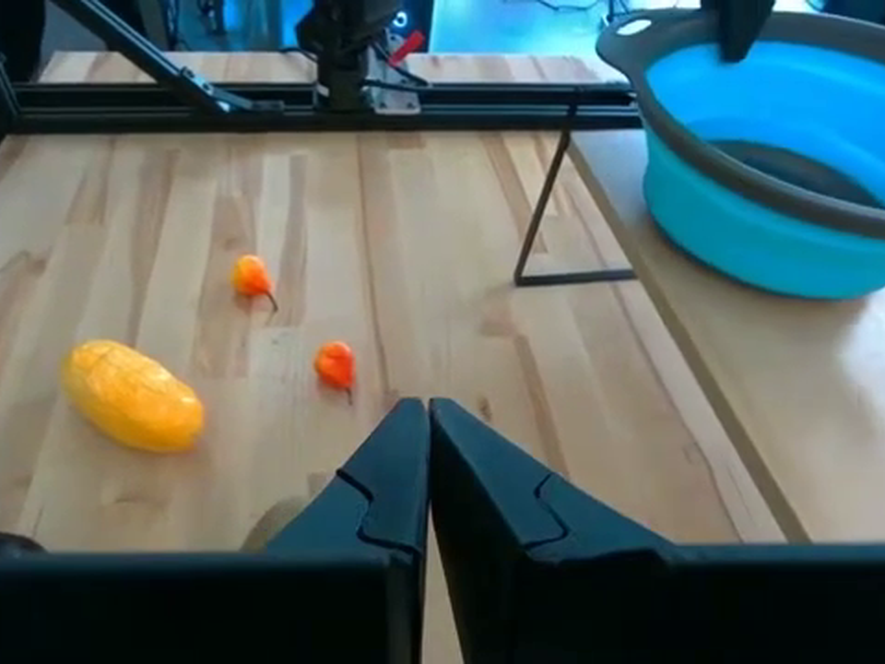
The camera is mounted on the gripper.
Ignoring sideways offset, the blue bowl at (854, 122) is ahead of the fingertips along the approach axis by 11.1 in.
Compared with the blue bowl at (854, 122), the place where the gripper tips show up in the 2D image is lower.
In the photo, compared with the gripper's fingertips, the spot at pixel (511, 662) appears lower.
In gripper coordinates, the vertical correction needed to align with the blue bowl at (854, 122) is 1.8 in up.
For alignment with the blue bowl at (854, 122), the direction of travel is right.
